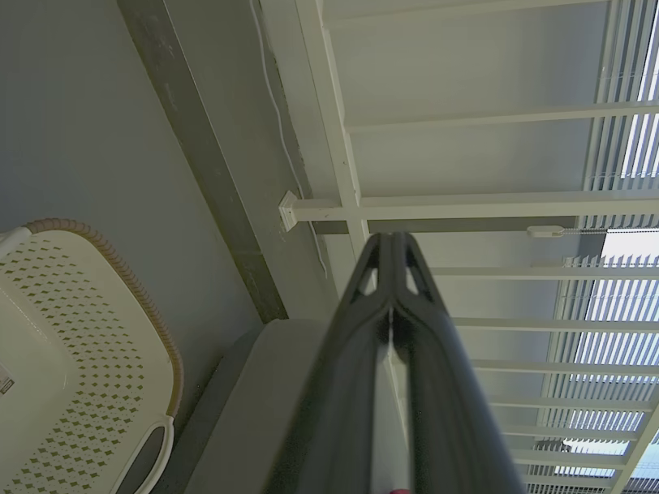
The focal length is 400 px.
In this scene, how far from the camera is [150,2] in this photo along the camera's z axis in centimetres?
55.3

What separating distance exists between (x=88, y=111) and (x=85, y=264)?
0.794ft

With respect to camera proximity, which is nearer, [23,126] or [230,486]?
[23,126]

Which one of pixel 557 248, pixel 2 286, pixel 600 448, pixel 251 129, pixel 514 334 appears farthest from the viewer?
pixel 600 448

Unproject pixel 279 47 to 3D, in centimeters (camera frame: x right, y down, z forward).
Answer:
(-11.6, -46.5, 91.0)

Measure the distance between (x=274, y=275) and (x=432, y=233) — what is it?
18.40 inches

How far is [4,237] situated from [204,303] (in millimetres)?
480

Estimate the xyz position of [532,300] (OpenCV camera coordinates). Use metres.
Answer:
(0.583, 0.156, 1.090)

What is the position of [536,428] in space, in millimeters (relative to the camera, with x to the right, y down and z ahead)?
(749, 665, 1392)

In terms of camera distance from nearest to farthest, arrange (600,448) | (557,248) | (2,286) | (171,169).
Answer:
(2,286)
(171,169)
(557,248)
(600,448)

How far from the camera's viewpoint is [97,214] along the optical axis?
55.8 cm

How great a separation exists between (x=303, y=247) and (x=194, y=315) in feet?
1.178

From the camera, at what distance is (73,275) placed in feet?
1.404

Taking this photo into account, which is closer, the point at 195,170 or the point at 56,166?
the point at 56,166

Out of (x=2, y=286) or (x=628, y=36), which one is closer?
(x=2, y=286)

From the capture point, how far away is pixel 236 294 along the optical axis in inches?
34.30

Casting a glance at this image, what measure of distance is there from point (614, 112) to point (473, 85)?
0.331m

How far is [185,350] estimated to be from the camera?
723 mm

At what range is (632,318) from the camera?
978mm

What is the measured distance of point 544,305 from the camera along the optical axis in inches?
42.52

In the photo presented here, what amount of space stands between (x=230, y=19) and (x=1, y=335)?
59.3 centimetres

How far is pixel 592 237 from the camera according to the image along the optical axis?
2.988ft

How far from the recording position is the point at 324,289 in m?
1.181
